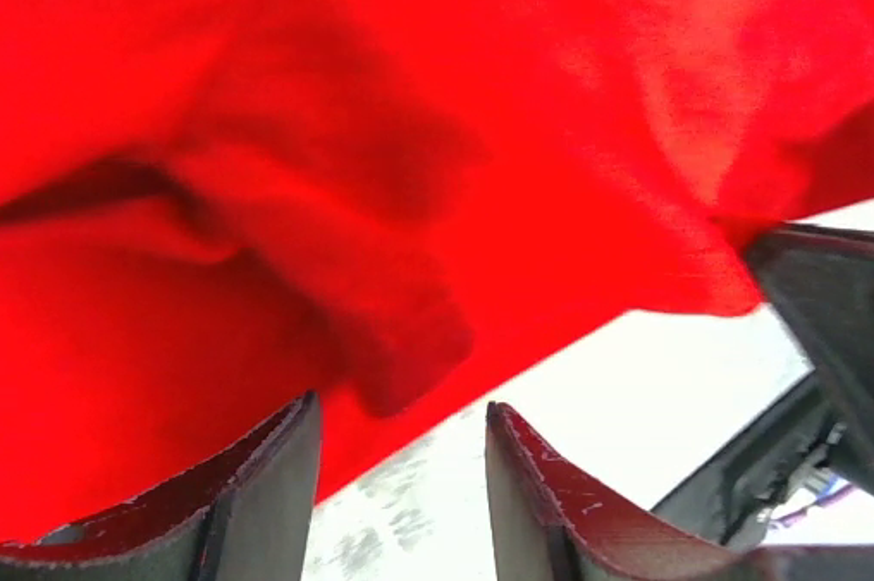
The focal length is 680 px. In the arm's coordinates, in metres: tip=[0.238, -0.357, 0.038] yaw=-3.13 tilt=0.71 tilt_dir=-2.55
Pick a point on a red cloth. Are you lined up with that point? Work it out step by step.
Red cloth: pixel (217, 167)
Spot straight below the gripper: (400, 414)
Gap right in the picture ≈ -0.030 m
Gap up in the picture ≈ 0.058 m
Picture right, in the arm's axes = (cos(yaw), sin(yaw)) = (cos(-3.13), sin(-3.13)) = (-1.000, -0.012)
Picture up, in the arm's axes = (-sin(yaw), cos(yaw)) = (0.012, -1.000)
Move = gap right × picture right + gap up × picture up = -0.030 × (-1.000, -0.012) + 0.058 × (0.012, -1.000) = (0.031, -0.058) m
New position = tip + move = (0.238, -0.357) + (0.031, -0.058) = (0.269, -0.415) m
Distance to move = √(0.031² + (-0.058)²) = 0.066 m
Lined up (within 0.02 m)? 0.066 ≥ 0.02, so no
